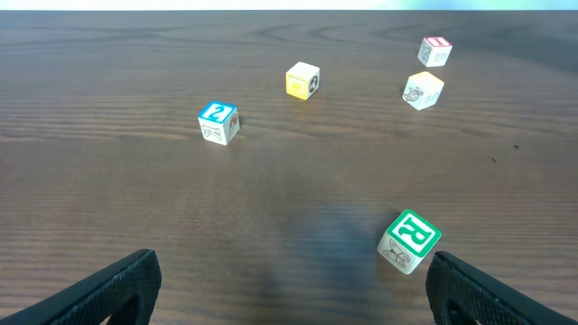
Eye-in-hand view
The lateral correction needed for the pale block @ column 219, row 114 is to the left.
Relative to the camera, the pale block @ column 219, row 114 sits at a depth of 11.4 inches.
